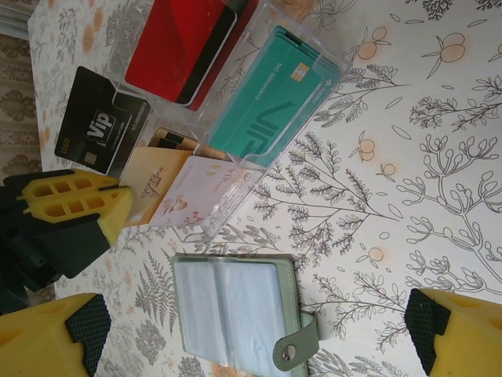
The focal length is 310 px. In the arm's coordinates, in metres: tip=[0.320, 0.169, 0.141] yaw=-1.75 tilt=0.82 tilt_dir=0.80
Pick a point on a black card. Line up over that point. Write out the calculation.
Black card: pixel (103, 122)
Spot straight below the gripper: (392, 240)
Gap right in the picture ≈ -0.169 m
Gap up in the picture ≈ 0.084 m
Picture right, in the arm's axes = (cos(yaw), sin(yaw)) = (cos(-1.75), sin(-1.75)) = (-0.178, -0.984)
Picture up, in the arm's axes = (-sin(yaw), cos(yaw)) = (0.984, -0.178)
Move = gap right × picture right + gap up × picture up = -0.169 × (-0.178, -0.984) + 0.084 × (0.984, -0.178) = (0.113, 0.151) m
Target = tip + move = (0.320, 0.169) + (0.113, 0.151) = (0.433, 0.320) m
Length of the move = √(0.113² + 0.151²) = 0.189 m
Lined up before moving (within 0.02 m)? 0.189 ≥ 0.02, so no
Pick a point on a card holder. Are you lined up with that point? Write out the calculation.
Card holder: pixel (241, 321)
Spot straight below the gripper: (392, 240)
Gap right in the picture ≈ -0.124 m
Gap up in the picture ≈ -0.083 m
Picture right, in the arm's axes = (cos(yaw), sin(yaw)) = (cos(-1.75), sin(-1.75)) = (-0.178, -0.984)
Picture up, in the arm's axes = (-sin(yaw), cos(yaw)) = (0.984, -0.178)
Move = gap right × picture right + gap up × picture up = -0.124 × (-0.178, -0.984) + (-0.083) × (0.984, -0.178) = (-0.060, 0.137) m
Target = tip + move = (0.320, 0.169) + (-0.060, 0.137) = (0.260, 0.306) m
Length of the move = √((-0.060)² + 0.137²) = 0.150 m
Lined up (within 0.02 m)? 0.150 ≥ 0.02, so no
